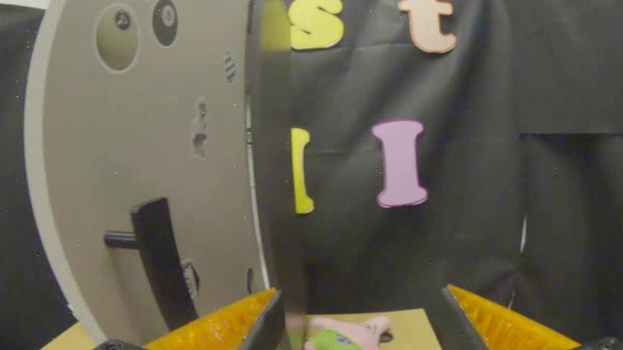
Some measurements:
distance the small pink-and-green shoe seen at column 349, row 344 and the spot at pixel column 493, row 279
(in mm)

Somewhere around 676 mm.

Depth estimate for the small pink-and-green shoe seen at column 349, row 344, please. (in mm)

Roughly 632 mm.

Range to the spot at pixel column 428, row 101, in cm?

Roughly 92.5 cm from the viewpoint.

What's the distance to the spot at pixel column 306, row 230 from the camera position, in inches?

40.4 in.

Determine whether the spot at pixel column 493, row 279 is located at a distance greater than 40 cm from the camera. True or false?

true

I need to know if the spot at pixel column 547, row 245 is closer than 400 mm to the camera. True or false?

false

